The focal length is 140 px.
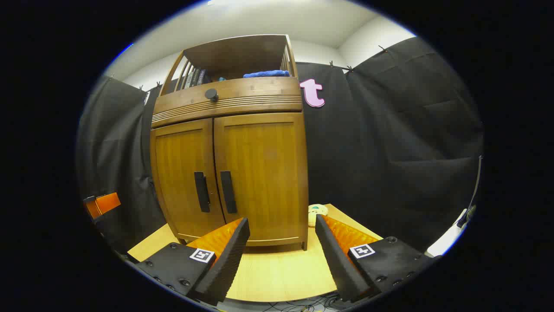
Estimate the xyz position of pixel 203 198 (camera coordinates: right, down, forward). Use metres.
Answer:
(-0.229, 0.136, 0.371)

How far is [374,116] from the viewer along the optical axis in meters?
0.849

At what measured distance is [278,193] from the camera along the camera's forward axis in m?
0.414

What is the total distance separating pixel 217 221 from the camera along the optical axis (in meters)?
0.412

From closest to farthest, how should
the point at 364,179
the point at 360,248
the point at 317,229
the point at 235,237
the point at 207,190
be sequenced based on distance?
the point at 360,248 → the point at 235,237 → the point at 317,229 → the point at 207,190 → the point at 364,179

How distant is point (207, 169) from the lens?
0.395 m

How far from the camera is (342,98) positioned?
1023 mm

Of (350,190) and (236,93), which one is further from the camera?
(350,190)

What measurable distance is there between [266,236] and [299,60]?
5.345 feet

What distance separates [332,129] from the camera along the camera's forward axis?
1.022 m

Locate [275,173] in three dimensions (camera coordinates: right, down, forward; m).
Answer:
(-0.006, 0.049, 0.408)

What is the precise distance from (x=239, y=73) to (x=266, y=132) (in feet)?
2.171

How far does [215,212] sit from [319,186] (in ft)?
2.689

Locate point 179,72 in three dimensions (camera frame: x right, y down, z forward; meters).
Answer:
(-0.901, -0.904, 0.788)

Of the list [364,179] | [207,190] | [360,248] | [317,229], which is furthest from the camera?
[364,179]

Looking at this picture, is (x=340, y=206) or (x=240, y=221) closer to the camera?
(x=240, y=221)

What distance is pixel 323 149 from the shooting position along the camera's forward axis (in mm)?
1020

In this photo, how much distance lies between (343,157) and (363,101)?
1.912ft

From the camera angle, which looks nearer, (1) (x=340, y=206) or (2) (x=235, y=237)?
(2) (x=235, y=237)

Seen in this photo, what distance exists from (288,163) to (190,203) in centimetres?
37.3

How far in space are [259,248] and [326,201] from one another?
703mm

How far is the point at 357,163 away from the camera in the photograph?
1.031 m

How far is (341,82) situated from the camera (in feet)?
3.338
